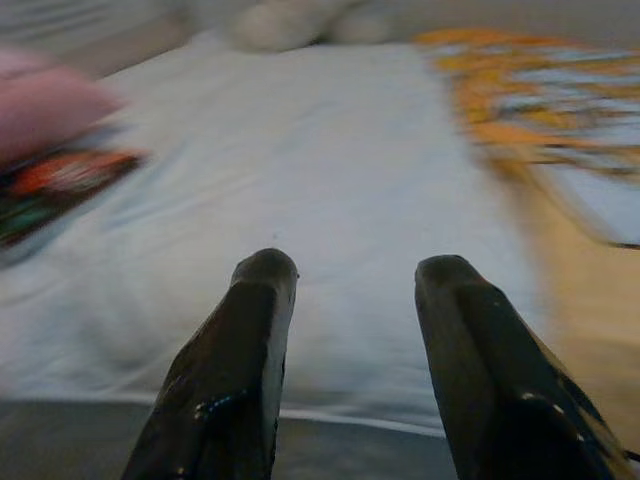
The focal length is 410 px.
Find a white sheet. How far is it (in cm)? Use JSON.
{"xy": [301, 170], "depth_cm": 52.8}
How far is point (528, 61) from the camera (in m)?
1.02
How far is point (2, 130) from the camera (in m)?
0.46
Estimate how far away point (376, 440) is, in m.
0.36
